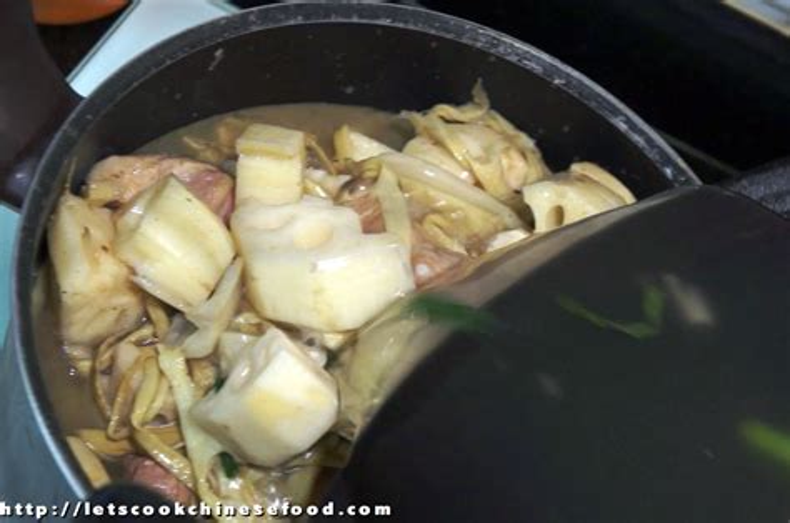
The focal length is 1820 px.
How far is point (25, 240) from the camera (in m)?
0.56
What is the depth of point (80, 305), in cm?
61.0
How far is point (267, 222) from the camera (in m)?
0.62
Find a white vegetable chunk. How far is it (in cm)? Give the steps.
Position in the image: (319, 265)
Opposite edges: (237, 240), (412, 288)
Size in the image = √((412 − 237)² + (288 − 240)²) = 181 px
Actual size ≈ 6.0 cm
Distance from the camera = focal length × actual size / size in the image = 1820 × 6.0 / 181 = 60.3 cm
